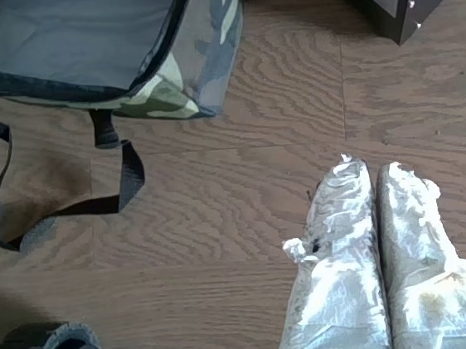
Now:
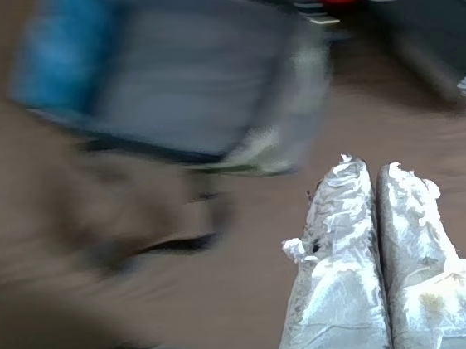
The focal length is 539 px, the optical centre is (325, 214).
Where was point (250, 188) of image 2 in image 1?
[162, 133]
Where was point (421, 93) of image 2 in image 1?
[353, 18]
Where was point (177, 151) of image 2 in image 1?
[64, 87]
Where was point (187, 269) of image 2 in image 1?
[101, 232]
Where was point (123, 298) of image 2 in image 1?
[30, 271]
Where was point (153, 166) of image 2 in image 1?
[53, 117]
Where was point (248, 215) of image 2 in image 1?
[167, 167]
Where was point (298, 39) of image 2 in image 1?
out of view
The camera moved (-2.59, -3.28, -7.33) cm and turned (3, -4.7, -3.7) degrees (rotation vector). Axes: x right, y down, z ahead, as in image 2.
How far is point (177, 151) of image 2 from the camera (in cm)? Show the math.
Same point in image 1: (64, 87)
Lens distortion: small
Without the rotation = (64, 87) rotated by (-3, 4.7, 3.7) degrees = (126, 106)
Shift in x = 126 - 177 = -51 px
Pixels from centre = 126 - 325 = -199 px
Depth = (focal length × move right - pixels from centre × move ahead) / shift = (539 × (-2.59) - (-199) × (-7.33)) / (-51) = (-1396.01 - 1458.67) / (-51) = -2854.68 / (-51) = 56.0 cm
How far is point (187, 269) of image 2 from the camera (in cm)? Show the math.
Same point in image 1: (101, 232)
Lens distortion: small
Without the rotation = (101, 232) rotated by (-3, 4.7, 3.7) degrees = (149, 247)
Shift in x = 149 - 187 = -38 px
Pixels from centre = 149 - 325 = -176 px
Depth = (focal length × move right - pixels from centre × move ahead) / shift = (539 × (-2.59) - (-176) × (-7.33)) / (-38) = (-1396.01 - 1290.08) / (-38) = -2686.09 / (-38) = 70.7 cm
